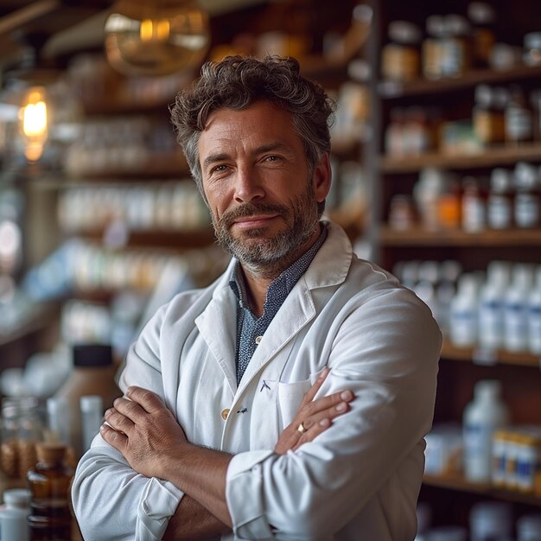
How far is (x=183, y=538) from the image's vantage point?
1.50m

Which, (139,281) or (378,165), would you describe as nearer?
(378,165)

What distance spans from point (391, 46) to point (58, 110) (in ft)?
4.50

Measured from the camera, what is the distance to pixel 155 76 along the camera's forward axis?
283 centimetres

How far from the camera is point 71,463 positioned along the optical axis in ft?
6.71

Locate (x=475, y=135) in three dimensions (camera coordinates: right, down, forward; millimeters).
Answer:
(780, -514, 3314)

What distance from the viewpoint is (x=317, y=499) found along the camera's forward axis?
1335 mm

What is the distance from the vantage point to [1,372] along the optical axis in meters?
6.46

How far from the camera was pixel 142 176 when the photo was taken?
5879 mm

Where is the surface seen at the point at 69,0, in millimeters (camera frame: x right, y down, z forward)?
(-621, -835, 2695)

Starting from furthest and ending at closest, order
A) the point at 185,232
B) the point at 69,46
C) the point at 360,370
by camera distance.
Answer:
the point at 69,46, the point at 185,232, the point at 360,370

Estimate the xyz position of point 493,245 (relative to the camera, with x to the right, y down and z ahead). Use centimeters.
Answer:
(90, -10, 352)

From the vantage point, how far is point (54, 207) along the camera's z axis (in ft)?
23.8

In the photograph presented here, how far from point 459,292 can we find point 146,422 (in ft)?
6.67

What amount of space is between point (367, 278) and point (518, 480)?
5.69 ft

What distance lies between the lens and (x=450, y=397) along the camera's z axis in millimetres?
3615

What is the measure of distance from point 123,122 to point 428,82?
2825 mm

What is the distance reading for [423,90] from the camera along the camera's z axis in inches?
135

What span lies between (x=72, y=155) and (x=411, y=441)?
5.01 m

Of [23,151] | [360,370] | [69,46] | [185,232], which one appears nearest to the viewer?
[360,370]

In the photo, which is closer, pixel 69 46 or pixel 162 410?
pixel 162 410

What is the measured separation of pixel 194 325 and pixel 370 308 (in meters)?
0.42

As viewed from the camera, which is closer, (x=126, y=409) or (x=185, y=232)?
(x=126, y=409)
